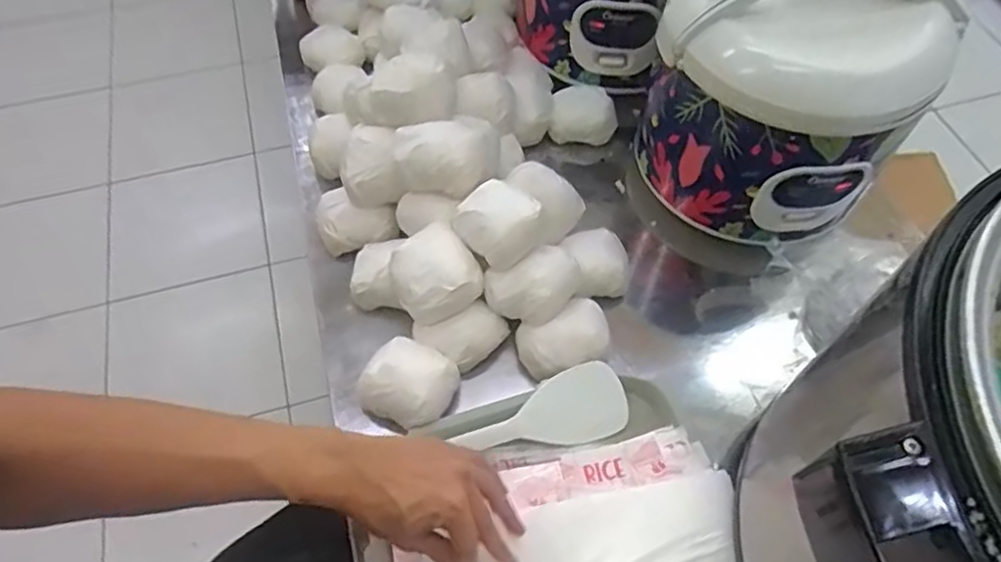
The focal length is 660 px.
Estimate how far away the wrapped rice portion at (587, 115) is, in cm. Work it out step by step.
Edge pixels: (550, 123), (618, 123)
Actual size ≈ 8.1 cm
Size in the image = 618 - 550 = 68 px
Distance = focal length × actual size / size in the image = 660 × 8.1 / 68 = 78.6 cm
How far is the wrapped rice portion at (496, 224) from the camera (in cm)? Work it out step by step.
Edge pixels: (473, 191), (529, 252)
Actual size ≈ 7.7 cm
Size in the image = √((529 - 473)² + (252 - 191)²) = 83 px
Distance = focal length × actual size / size in the image = 660 × 7.7 / 83 = 61.2 cm
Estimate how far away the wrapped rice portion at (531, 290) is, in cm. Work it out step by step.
Edge pixels: (484, 284), (580, 284)
Actual size ≈ 9.0 cm
Size in the image = 580 - 484 = 96 px
Distance = focal length × actual size / size in the image = 660 × 9.0 / 96 = 61.9 cm
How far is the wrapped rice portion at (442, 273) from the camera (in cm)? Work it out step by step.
Edge pixels: (409, 237), (459, 312)
Actual size ≈ 8.5 cm
Size in the image = √((459 - 409)² + (312 - 237)²) = 90 px
Distance = focal length × actual size / size in the image = 660 × 8.5 / 90 = 62.3 cm
